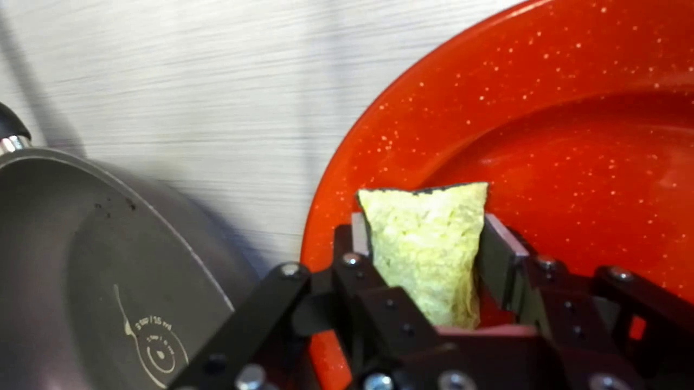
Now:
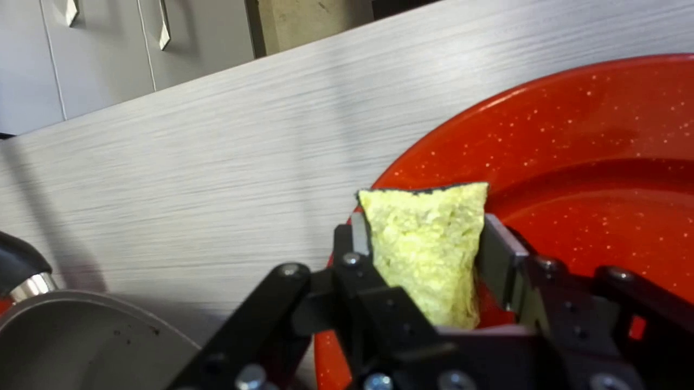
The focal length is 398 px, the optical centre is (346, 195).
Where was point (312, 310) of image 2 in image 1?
on the gripper
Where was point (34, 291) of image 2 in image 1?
[10, 149]
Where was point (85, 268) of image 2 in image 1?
[67, 142]
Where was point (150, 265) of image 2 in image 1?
[128, 140]
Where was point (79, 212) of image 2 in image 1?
[62, 83]
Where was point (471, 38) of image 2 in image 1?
out of view
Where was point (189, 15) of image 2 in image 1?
out of view
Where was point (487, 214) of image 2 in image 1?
moved
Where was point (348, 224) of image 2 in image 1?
on the gripper
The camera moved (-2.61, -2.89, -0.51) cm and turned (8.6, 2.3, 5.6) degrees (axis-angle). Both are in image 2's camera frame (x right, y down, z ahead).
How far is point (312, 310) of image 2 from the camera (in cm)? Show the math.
In image 1: it moves with the camera, so can't triangulate
Depth ≈ 11.6 cm
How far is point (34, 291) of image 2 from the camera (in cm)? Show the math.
In image 1: (10, 149)
Lens distortion: small
Corrected for the turn = (10, 149) rotated by (-8.6, -2.3, -5.6) degrees = (-18, 243)
Disparity in x = -18 − 34 = -52 px
Pixels from centre = -18 − 346 = -364 px
Depth = (focal length × move right − pixels from centre × move ahead) / disparity = (398 × (-2.61) − (-364) × (-0.51)) / (-52) = (-1038.78 − 185.64) / (-52) = -1224.42 / (-52) = 23.5 cm
